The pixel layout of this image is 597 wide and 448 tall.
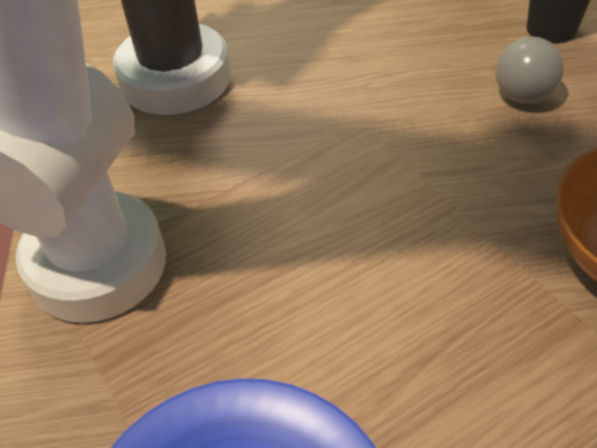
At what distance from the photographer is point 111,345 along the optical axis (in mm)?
478

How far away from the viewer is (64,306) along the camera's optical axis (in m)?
0.473

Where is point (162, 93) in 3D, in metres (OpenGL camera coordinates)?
(-0.119, 0.114, -0.611)

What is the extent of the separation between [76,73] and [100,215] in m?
0.113

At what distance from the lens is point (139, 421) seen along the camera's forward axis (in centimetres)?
42.1

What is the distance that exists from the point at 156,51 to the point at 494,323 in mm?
361

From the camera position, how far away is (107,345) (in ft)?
1.567

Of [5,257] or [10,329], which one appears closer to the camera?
[10,329]

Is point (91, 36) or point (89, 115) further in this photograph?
point (91, 36)

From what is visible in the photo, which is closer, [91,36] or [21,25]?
[21,25]

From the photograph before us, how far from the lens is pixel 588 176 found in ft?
1.694

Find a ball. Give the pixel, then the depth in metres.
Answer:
(529, 70), 0.580 metres

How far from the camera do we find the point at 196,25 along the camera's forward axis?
0.613 m

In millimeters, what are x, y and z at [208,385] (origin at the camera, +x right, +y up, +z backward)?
(-56, -100, -435)

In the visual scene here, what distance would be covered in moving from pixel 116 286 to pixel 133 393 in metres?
0.072

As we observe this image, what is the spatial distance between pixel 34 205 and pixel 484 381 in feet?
0.974

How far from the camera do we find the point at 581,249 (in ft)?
1.472

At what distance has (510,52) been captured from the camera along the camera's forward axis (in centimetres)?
59.1
